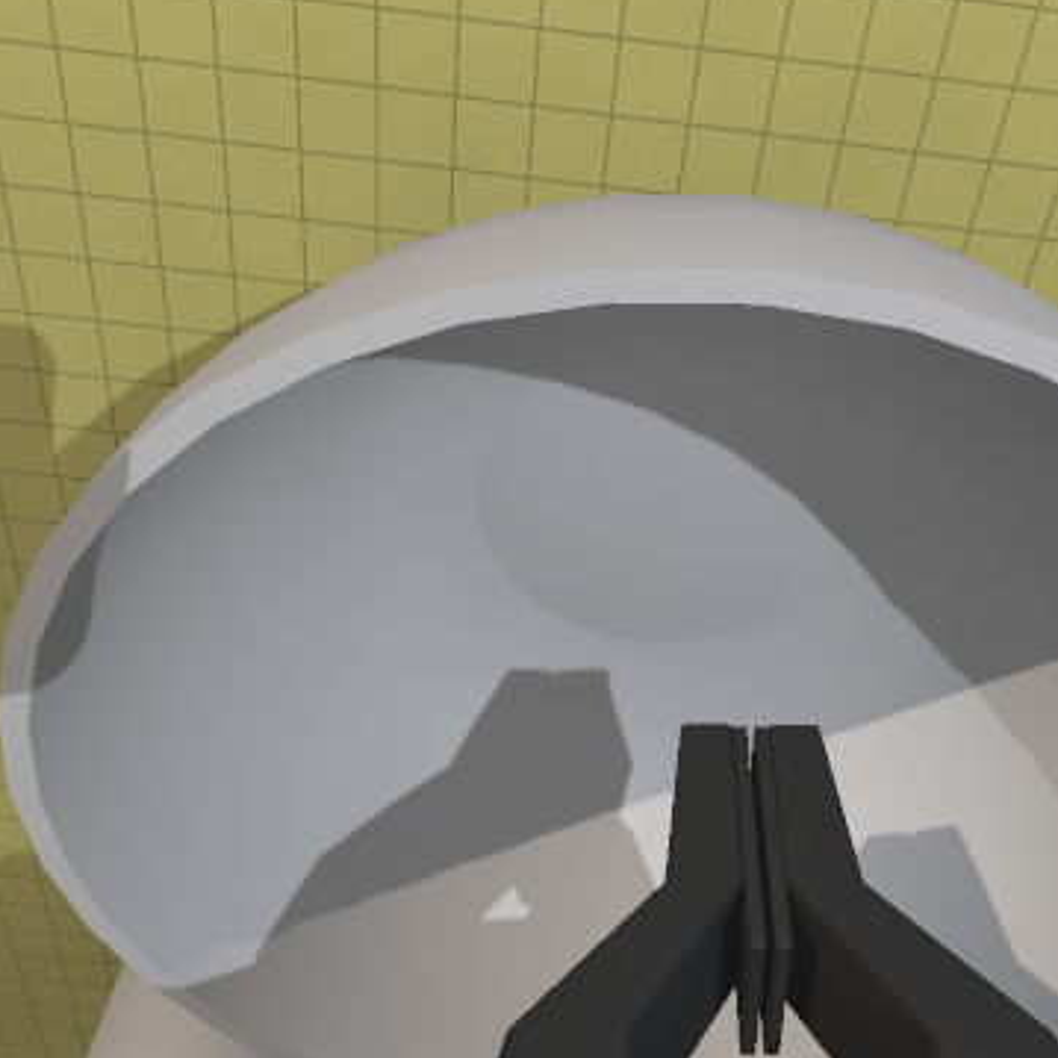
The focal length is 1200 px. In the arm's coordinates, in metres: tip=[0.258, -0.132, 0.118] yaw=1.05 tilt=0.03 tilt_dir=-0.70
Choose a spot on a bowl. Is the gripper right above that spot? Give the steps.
Bowl: at (623, 552)
Going straight down, the gripper lands at: (726, 521)
Gap right in the picture ≈ -0.015 m
Gap up in the picture ≈ -0.006 m
Picture right, in the arm's axes = (cos(yaw), sin(yaw)) = (cos(1.05), sin(1.05)) = (0.498, 0.867)
Picture up, in the arm's axes = (-sin(yaw), cos(yaw)) = (-0.867, 0.498)
Move = gap right · picture right + gap up · picture up = -0.015 · (0.498, 0.867) + (-0.006) · (-0.867, 0.498) = (-0.002, -0.016) m
Target = tip + move = (0.258, -0.132) + (-0.002, -0.016) = (0.256, -0.148) m
Length of the move = √((-0.002)² + (-0.016)²) = 0.016 m
Lined up (within 0.02 m)? 0.016 < 0.02, so yes
